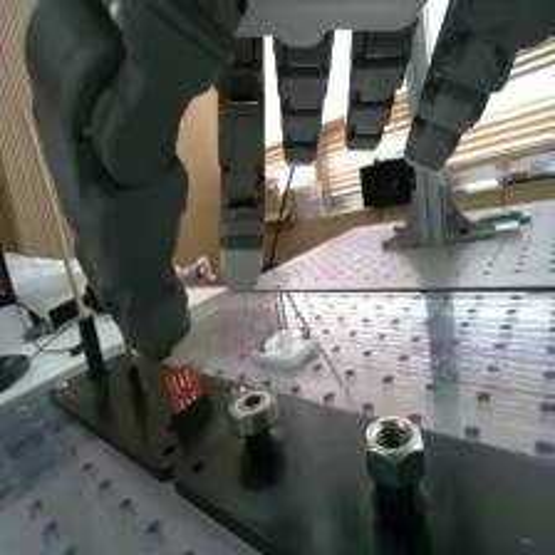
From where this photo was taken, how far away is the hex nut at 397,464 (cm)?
10.5 cm

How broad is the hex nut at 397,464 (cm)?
1.7 cm

